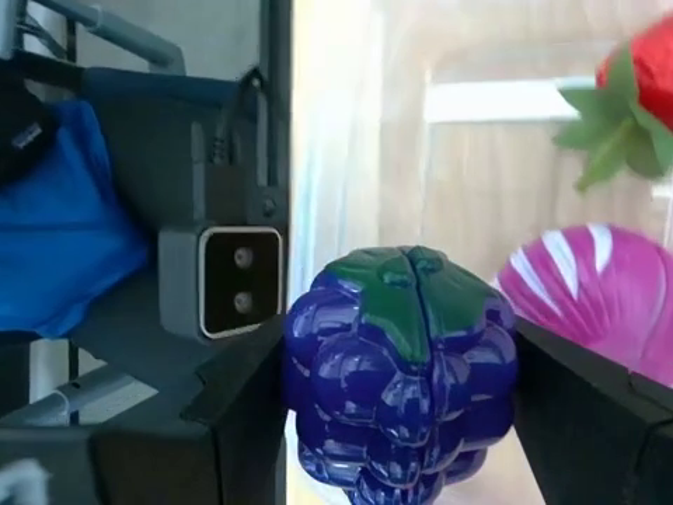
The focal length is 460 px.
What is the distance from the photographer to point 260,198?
0.212 m

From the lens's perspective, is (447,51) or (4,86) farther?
(4,86)

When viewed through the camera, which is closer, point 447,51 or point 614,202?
point 614,202

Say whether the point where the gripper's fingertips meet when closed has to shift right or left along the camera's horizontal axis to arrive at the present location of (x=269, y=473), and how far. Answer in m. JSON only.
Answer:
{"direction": "left", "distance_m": 0.026}

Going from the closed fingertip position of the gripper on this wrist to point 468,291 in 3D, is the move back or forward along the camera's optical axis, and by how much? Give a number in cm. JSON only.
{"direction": "back", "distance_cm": 2.1}

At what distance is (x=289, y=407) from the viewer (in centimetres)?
8.9

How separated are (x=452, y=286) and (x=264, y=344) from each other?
0.038m

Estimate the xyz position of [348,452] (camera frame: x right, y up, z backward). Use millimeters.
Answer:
(2, -36, -82)

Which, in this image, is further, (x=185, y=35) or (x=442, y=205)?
(x=185, y=35)

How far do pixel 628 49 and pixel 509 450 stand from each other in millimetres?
134

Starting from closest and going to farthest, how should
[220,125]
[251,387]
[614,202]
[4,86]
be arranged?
[251,387] → [614,202] → [220,125] → [4,86]

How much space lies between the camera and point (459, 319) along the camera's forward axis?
0.268 ft

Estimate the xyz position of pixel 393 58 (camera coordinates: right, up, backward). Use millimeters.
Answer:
(22, 76, -178)

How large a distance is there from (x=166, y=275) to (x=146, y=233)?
0.431 m

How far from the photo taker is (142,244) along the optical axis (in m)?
0.567

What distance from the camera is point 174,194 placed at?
20.45 inches

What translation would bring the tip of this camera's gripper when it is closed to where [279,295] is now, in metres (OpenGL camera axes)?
(-0.039, 0.000, -0.094)

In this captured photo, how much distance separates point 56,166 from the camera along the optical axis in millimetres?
525

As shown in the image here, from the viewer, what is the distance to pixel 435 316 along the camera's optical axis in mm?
82

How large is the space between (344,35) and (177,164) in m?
0.371

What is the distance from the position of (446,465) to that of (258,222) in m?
0.147

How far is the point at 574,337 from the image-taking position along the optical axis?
10.8 centimetres

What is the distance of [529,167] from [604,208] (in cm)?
2.7

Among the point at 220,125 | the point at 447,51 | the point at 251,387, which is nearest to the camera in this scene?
the point at 251,387

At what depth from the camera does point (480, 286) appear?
90 millimetres

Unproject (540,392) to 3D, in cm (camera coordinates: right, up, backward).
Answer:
(3.7, -2.6, -8.1)

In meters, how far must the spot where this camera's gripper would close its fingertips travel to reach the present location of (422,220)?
0.076
